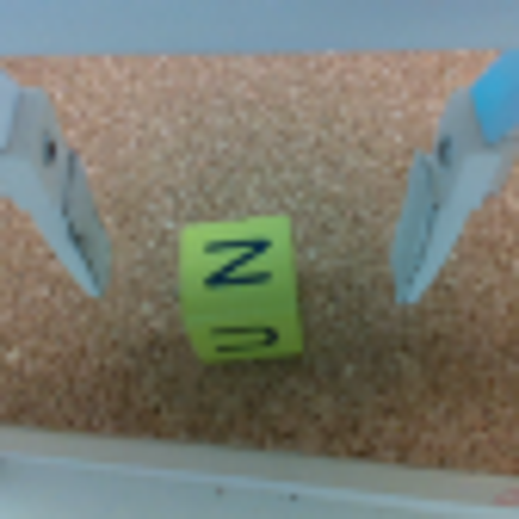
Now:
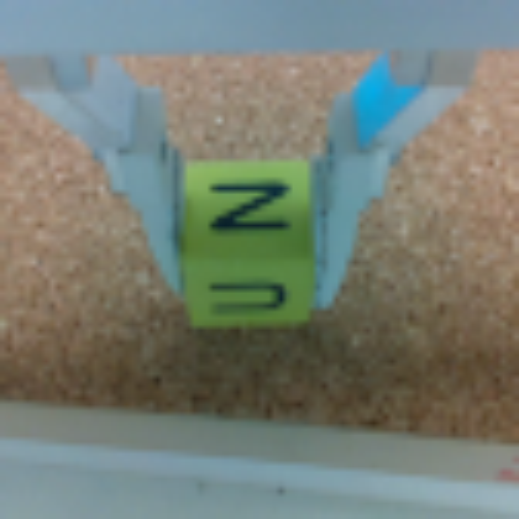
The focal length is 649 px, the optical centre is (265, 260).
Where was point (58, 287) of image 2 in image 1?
[68, 317]
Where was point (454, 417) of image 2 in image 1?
[442, 447]
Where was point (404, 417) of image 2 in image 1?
[393, 446]
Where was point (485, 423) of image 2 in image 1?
[473, 454]
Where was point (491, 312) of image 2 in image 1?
[485, 338]
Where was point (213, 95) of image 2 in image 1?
[217, 120]
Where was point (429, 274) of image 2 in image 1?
[424, 301]
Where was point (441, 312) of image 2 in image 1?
[435, 340]
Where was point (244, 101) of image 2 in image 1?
[247, 125]
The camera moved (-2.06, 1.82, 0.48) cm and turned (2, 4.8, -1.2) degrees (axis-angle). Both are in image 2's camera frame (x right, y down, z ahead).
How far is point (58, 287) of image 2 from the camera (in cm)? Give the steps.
In image 1: (68, 317)
Lens distortion: small
With the camera's turn undone = (68, 317) rotated by (-2, -4.8, 1.2) degrees = (5, 337)
Disparity in x = 5 − 58 = -53 px
Pixels from centre = 5 − 265 = -260 px
Depth = (focal length × move right − pixels from centre × move ahead) ÷ disparity = (649 × (-2.06) − (-260) × 0.48) ÷ (-53) = (-1336.94 − (-124.8)) ÷ (-53) = -1212.14 ÷ (-53) = 22.9 cm
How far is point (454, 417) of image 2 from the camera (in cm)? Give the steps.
In image 1: (442, 447)
Lens distortion: small
With the camera's turn undone = (442, 447) rotated by (-2, -4.8, 1.2) degrees = (382, 471)
Disparity in x = 382 − 454 = -72 px
Pixels from centre = 382 − 265 = 117 px
Depth = (focal length × move right − pixels from centre × move ahead) ÷ disparity = (649 × (-2.06) − 117 × 0.48) ÷ (-72) = (-1336.94 − 56.16) ÷ (-72) = -1393.1 ÷ (-72) = 19.3 cm
